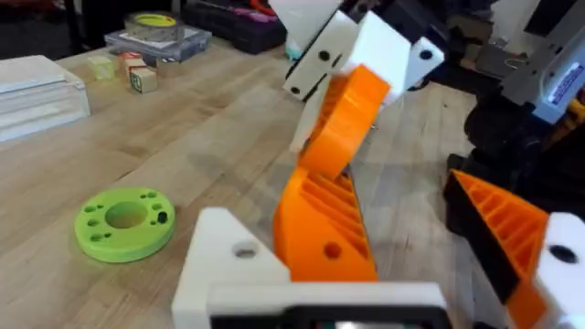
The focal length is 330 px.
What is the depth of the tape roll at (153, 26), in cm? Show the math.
True size ≈ 10.2 cm
Opposite edges: (125, 26), (179, 26)
Apparent size = 179 − 125 = 54 px
Depth = focal length × true size / apparent size = 330 × 10.2 / 54 = 62.3 cm
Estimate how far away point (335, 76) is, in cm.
17.9
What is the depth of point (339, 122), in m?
0.150
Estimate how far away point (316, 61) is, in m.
0.224
